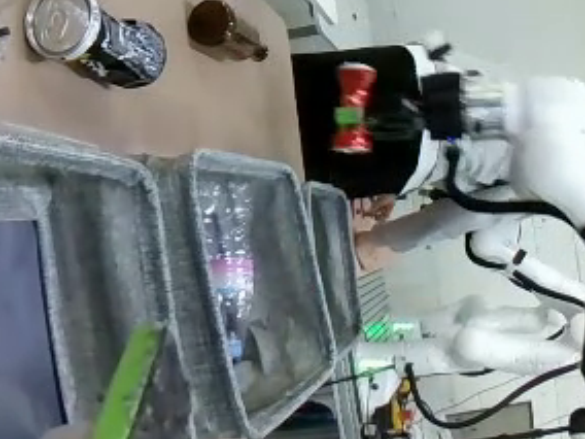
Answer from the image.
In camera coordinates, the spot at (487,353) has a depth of 222 centimeters.
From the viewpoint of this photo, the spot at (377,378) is 226 centimeters away.
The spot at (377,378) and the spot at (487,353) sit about 34 centimeters from each other.
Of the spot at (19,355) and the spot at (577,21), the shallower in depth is the spot at (19,355).
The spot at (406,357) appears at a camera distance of 231 centimeters.
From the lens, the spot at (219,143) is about 85 centimeters away.
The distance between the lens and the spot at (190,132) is 78 centimeters.
